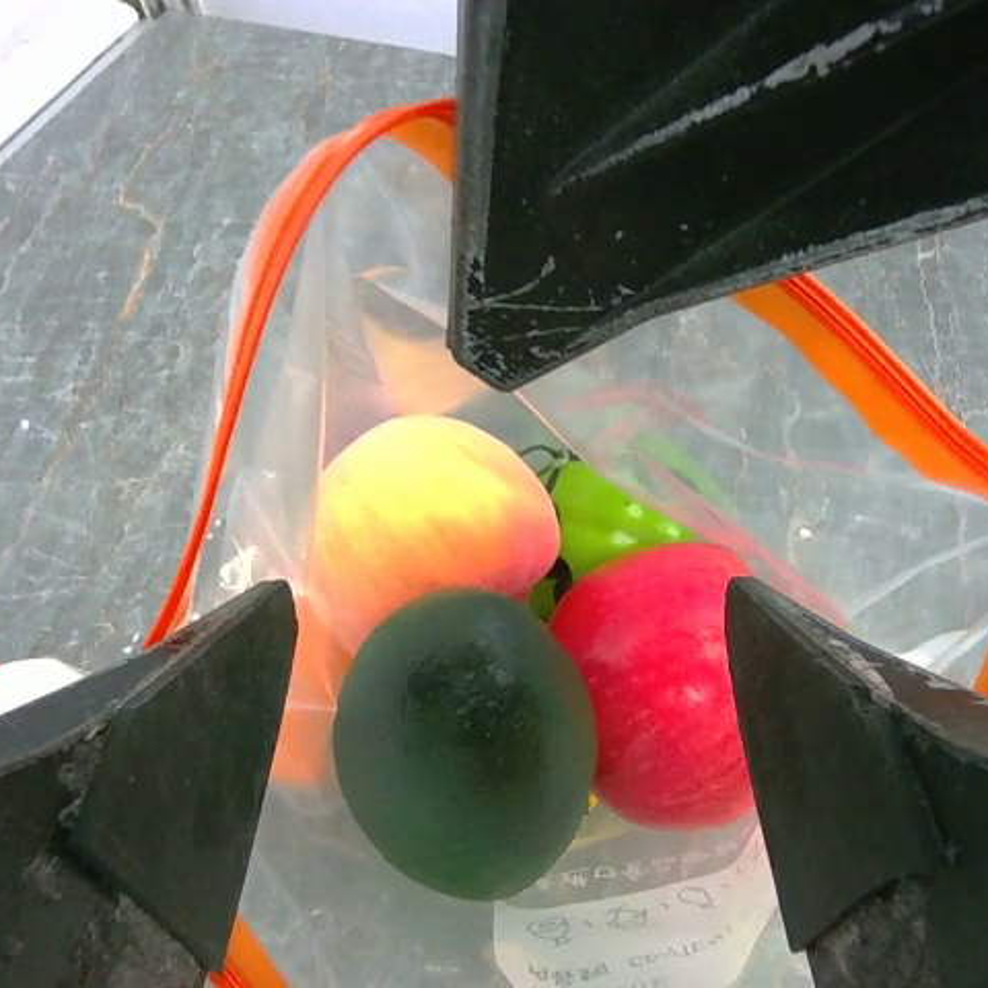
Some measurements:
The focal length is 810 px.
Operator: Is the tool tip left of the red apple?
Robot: Yes
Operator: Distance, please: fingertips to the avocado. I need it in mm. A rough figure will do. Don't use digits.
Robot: Thirty millimetres
